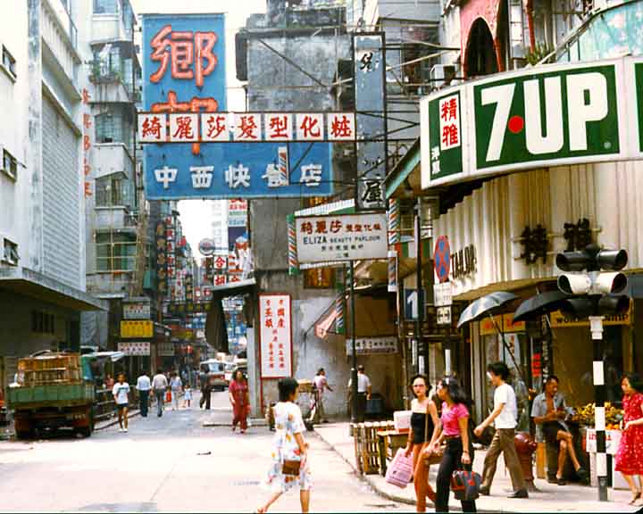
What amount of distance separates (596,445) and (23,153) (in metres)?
36.6

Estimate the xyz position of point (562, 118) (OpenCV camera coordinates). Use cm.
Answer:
(330, -190, 1616)

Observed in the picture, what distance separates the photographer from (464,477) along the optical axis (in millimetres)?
12539

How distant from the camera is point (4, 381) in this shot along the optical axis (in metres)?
43.3

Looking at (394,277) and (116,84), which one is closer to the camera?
(394,277)

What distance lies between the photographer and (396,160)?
31828 mm

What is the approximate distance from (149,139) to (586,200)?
14120 mm

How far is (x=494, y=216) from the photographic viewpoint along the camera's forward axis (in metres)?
20.1

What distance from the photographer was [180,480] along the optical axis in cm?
1873

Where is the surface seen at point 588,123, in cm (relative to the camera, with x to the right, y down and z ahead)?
(361, -181, 1596)

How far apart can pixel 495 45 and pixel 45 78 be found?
117 ft

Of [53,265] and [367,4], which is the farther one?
[53,265]

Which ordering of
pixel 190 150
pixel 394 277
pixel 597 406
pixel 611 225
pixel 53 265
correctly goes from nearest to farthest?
pixel 597 406 → pixel 611 225 → pixel 394 277 → pixel 190 150 → pixel 53 265

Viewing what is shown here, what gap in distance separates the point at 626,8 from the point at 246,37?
2651 cm

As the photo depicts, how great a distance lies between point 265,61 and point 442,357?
14.5 m

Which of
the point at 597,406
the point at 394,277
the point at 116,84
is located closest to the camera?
the point at 597,406

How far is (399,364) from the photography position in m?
38.2

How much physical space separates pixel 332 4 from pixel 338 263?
15594 millimetres

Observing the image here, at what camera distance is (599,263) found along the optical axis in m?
13.8

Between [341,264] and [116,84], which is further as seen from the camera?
[116,84]

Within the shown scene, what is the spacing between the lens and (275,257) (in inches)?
1553

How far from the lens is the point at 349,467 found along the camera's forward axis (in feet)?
70.4

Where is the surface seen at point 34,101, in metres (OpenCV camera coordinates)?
(-11.75, -6.38, 48.25)
